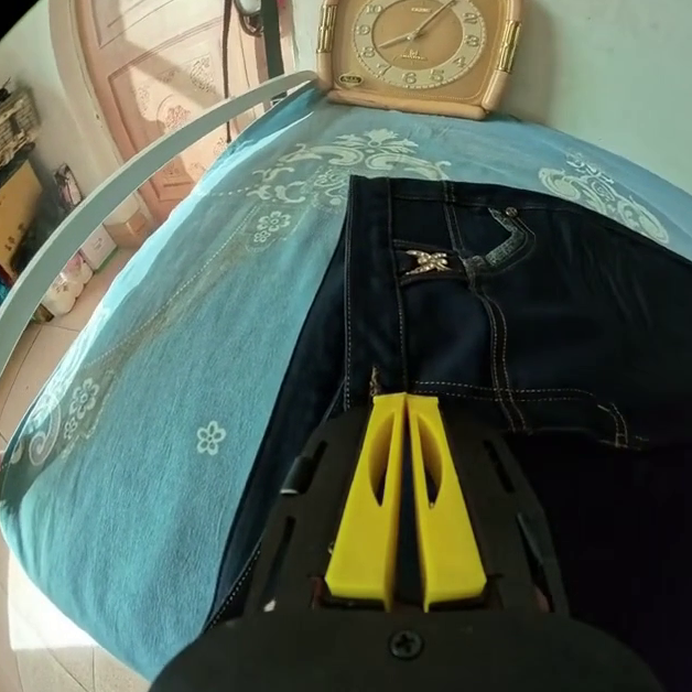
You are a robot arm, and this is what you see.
**Question:** distance from camera to pixel (680,327)?
**Answer:** Around 29.9 cm.

**Question:** From the camera's point of view, is pixel (404,291) or pixel (545,364) farther away?
**Answer:** Pixel (404,291).

**Question:** depth of pixel (530,247)
**Answer:** Around 38.1 cm.

**Question:** dist pixel (185,213) to pixel (404,291)?
**Answer:** Around 47.6 cm.

**Question:** Depth to pixel (239,451), please.
**Answer:** Around 27.9 cm.

**Question:** How far into the scene is pixel (185,213), counting from the camera?
**Answer:** Around 54.9 cm.

**Question:** Camera-to-pixel (617,354) range?
**Answer:** Around 28.0 cm.

